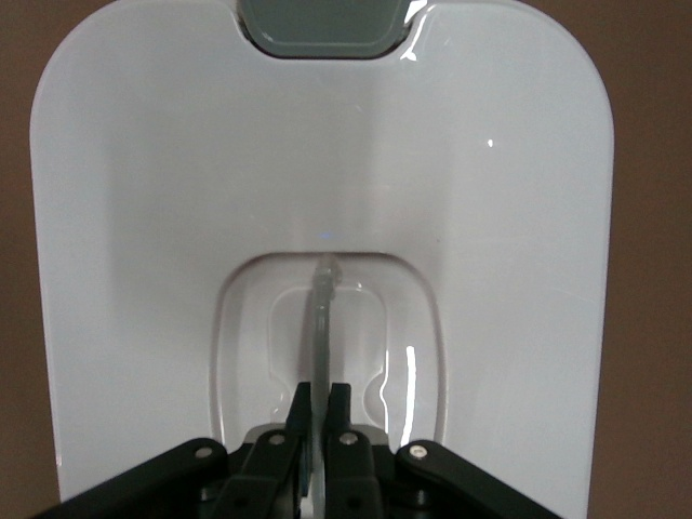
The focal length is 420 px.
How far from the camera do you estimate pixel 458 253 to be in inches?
7.12

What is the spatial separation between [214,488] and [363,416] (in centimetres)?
9.5

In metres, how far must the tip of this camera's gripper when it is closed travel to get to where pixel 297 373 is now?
0.029

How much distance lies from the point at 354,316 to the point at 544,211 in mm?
93

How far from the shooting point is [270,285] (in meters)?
0.183

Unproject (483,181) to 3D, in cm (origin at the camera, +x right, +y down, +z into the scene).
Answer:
(5.7, -3.5, 17.6)

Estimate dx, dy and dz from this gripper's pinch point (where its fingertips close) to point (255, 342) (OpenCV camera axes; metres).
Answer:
(-0.031, -0.028, 0.022)

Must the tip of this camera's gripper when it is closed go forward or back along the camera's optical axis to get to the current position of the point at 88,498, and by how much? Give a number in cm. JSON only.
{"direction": "back", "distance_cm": 7.0}

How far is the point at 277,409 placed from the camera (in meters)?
0.189

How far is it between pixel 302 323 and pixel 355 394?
0.041 meters

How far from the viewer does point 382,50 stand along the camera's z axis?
165 mm

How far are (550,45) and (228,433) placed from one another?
21.5 centimetres

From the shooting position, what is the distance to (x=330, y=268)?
0.178 meters

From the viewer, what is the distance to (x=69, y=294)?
0.602ft

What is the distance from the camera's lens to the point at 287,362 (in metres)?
0.186

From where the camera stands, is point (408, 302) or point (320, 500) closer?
point (320, 500)

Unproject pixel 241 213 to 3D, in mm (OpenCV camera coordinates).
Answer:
(-46, -21, 177)

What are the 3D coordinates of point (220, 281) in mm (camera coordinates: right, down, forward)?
(-56, 8, 183)

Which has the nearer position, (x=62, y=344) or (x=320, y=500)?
(x=320, y=500)

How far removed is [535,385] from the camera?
0.618 ft

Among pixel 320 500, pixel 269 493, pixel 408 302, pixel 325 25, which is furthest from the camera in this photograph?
pixel 408 302

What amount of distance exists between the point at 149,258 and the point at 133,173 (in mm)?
36

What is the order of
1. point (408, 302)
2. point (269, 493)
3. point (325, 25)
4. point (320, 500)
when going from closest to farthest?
point (269, 493) → point (320, 500) → point (325, 25) → point (408, 302)

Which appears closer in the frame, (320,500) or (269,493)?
(269,493)

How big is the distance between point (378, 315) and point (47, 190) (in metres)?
0.150

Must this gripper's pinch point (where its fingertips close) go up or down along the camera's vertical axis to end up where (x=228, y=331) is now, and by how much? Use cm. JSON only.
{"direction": "up", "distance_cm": 3.2}

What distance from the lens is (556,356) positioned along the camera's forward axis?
0.610 ft
